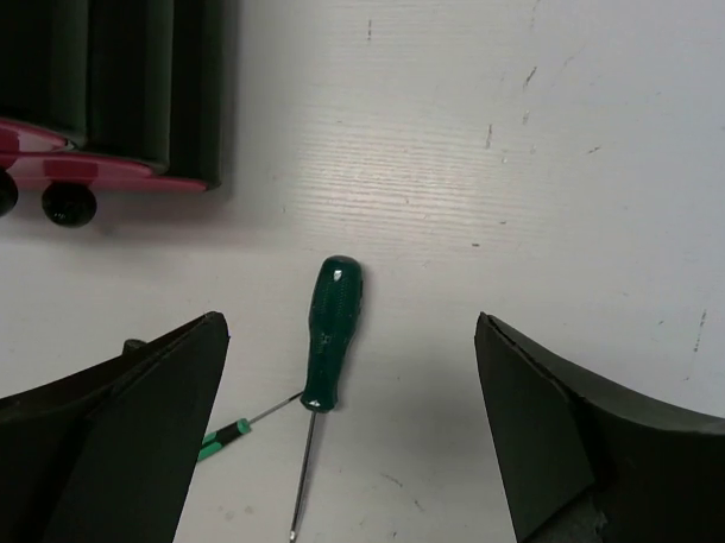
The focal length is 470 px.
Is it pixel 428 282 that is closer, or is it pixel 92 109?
pixel 92 109

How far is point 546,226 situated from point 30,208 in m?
0.360

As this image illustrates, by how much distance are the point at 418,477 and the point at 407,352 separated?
0.267 ft

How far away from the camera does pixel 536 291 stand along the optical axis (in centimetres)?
28.6

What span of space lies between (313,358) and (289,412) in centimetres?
5.0

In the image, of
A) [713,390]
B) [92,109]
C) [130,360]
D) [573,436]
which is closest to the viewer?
[573,436]

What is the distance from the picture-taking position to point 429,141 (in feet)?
0.969

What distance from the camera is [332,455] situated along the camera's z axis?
0.307m

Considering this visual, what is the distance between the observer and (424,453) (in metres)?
0.298

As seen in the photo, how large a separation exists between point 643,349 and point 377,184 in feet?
0.633

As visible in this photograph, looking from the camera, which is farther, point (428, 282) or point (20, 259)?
point (20, 259)

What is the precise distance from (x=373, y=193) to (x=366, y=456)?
172 mm

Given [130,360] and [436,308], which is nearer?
[130,360]

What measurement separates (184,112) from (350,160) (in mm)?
103

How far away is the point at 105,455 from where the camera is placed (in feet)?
0.270

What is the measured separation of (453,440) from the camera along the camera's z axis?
0.295 meters

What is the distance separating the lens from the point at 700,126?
271 millimetres

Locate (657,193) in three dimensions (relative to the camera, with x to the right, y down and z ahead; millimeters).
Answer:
(178, -47, 275)

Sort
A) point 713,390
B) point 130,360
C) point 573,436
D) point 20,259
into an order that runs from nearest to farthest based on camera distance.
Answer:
point 573,436 → point 130,360 → point 713,390 → point 20,259

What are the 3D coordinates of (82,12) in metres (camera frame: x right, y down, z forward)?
(-0.102, -0.095, 0.170)

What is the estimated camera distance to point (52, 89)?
0.520 feet

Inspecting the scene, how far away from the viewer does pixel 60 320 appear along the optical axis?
0.337 meters

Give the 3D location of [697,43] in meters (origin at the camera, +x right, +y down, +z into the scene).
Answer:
(0.199, -0.135, 0.270)
